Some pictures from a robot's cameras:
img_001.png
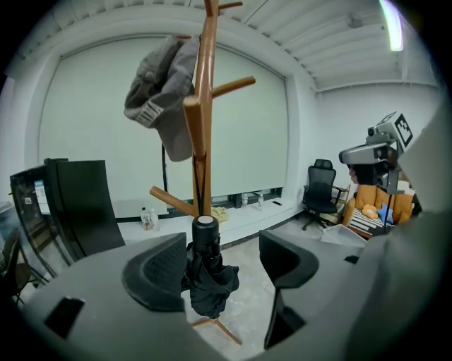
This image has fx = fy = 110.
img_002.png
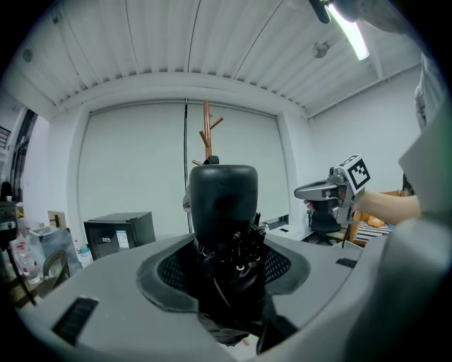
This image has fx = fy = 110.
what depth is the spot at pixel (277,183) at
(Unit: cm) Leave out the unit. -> 170.2
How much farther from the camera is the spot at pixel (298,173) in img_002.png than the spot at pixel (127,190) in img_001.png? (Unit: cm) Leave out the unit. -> 87.1
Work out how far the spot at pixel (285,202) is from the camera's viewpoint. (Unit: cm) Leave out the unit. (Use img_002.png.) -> 172.8
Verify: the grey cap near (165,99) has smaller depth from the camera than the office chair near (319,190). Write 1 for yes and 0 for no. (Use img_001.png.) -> 1
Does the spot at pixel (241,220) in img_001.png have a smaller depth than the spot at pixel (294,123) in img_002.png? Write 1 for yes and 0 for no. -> 1
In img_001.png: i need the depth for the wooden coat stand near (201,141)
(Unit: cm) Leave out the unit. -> 12.2
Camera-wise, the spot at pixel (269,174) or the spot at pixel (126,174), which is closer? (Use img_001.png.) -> spot at pixel (126,174)
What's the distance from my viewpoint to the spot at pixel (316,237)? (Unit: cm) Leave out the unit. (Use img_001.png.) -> 119.9
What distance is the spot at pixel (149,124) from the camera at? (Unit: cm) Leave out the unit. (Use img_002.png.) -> 118.3
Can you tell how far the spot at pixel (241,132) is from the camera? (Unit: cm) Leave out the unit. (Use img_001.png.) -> 113.1
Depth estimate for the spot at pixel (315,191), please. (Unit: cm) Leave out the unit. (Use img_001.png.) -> 152.7
